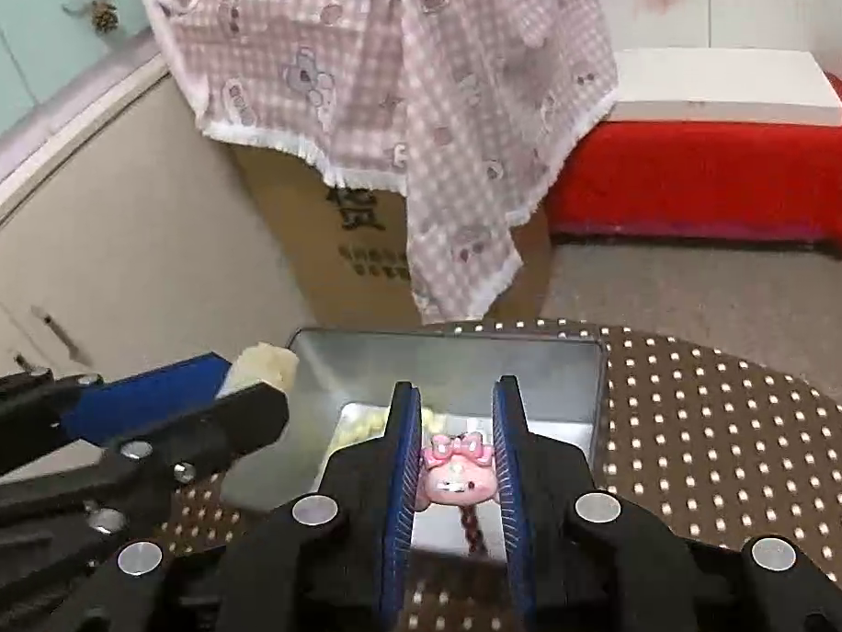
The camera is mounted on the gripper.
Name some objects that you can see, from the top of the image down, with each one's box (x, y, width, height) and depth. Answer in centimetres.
- brown cardboard box: [229, 145, 323, 183], 105.4 cm
- pink plush toy: [415, 432, 82, 79], 11.9 cm

